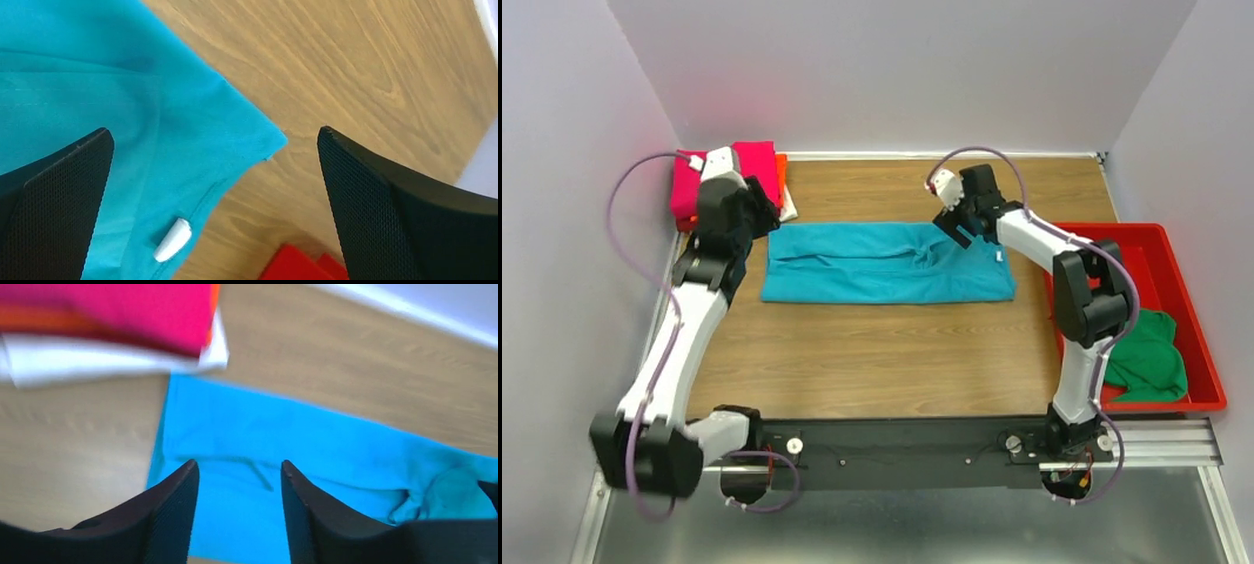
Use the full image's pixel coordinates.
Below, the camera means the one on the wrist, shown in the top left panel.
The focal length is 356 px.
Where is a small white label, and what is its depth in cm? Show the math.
Location: (172, 240)
Edge pixels: (158, 262), (188, 221)
Span in pixels = sqrt((188 - 158)^2 + (262 - 221)^2) = 51 px
True span ≈ 3.0 cm
Distance = focal length * true span / span in pixels = 356 * 3.0 / 51 = 20.9 cm
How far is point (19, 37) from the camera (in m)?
0.155
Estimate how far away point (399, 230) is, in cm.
7.9
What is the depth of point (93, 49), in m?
0.174
